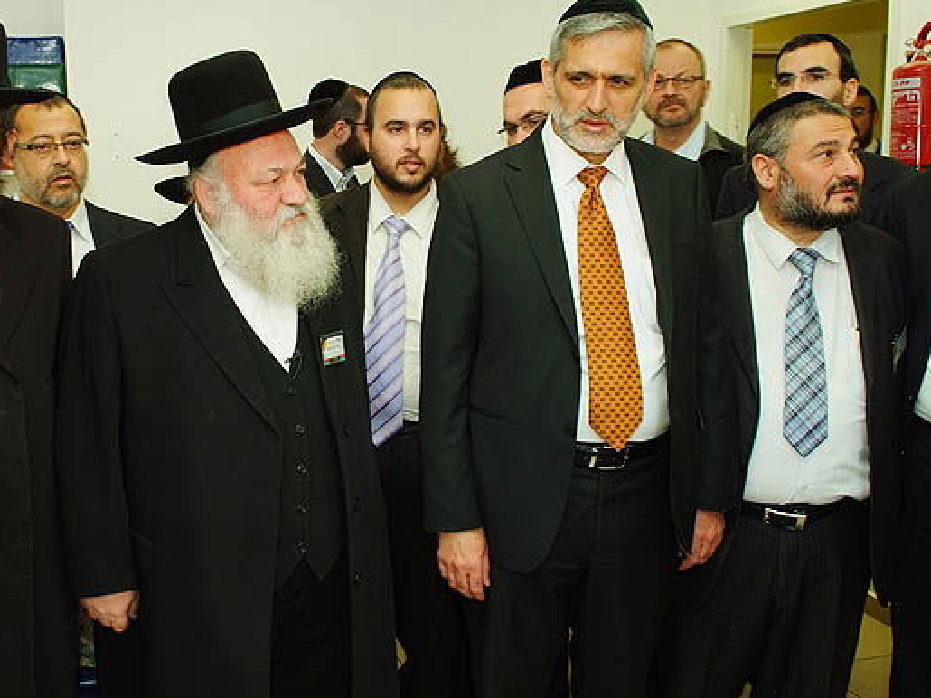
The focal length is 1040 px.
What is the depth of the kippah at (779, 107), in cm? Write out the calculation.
Endpoints: (748, 134), (824, 97)
Physical span ≈ 15.8 cm
Span in pixels = √((824 - 748)² + (134 - 97)²) = 85 px
Depth = focal length × physical span / span in pixels = 1040 × 15.8 / 85 = 193.3 cm
